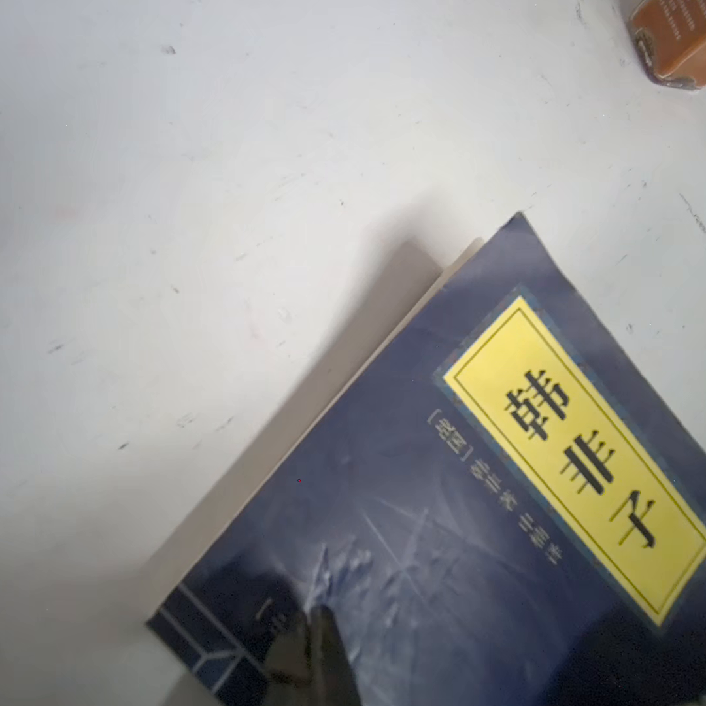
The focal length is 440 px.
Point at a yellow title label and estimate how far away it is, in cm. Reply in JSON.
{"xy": [518, 379], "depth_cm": 12.2}
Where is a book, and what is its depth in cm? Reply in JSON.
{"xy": [552, 578], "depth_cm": 11.6}
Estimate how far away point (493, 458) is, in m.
0.118
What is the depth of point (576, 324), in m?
0.130
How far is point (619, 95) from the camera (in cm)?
21.3
